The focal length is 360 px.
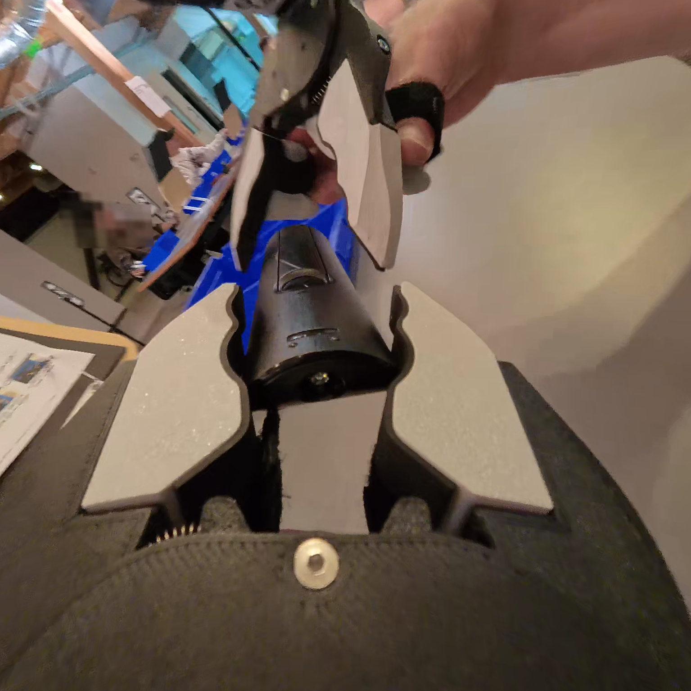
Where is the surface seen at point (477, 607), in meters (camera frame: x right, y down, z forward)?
(0.016, 0.032, 0.050)

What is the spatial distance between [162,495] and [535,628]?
2.19 inches

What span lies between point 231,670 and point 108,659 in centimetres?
1.4

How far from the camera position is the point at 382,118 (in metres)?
0.140

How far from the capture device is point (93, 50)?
10.545 ft

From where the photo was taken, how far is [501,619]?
0.049 metres

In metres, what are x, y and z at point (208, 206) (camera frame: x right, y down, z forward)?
(-1.016, -1.029, 2.469)

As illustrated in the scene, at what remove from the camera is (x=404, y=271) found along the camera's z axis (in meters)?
0.419

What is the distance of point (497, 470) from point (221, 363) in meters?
0.063

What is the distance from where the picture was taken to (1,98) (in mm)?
3626

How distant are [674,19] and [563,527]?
27.5 cm

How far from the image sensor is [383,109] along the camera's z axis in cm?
14.1

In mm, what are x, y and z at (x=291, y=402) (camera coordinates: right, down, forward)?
(-15, 14, 94)

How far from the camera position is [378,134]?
13.8 centimetres

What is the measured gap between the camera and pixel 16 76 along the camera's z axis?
3782 millimetres

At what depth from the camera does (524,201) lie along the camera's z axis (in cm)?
35.5

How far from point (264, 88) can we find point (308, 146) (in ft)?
0.135

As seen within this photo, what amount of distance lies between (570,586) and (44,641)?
67mm
